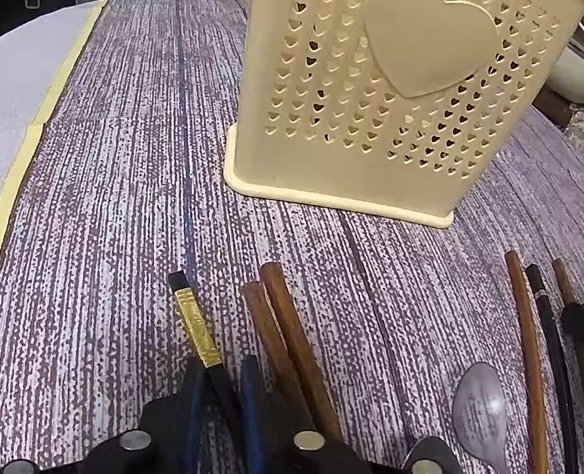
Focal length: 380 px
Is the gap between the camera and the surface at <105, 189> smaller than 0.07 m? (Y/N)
N
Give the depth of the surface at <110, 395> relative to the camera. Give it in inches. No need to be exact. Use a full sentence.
In camera coordinates, the surface at <110, 395> has a depth of 4 in.
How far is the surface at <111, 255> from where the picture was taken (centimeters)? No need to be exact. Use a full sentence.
The distance between the lens and the surface at <111, 255> is 14 cm.
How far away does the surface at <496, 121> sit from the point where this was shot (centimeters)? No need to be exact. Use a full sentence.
The estimated depth of the surface at <496, 121> from the camera is 16 cm.
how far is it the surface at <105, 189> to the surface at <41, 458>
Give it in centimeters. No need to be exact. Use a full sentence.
The segment joining the surface at <105, 189> and the surface at <41, 458> has a length of 12 cm.
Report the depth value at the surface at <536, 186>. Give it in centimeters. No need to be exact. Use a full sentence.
The range from the camera to the surface at <536, 186> is 29 cm.
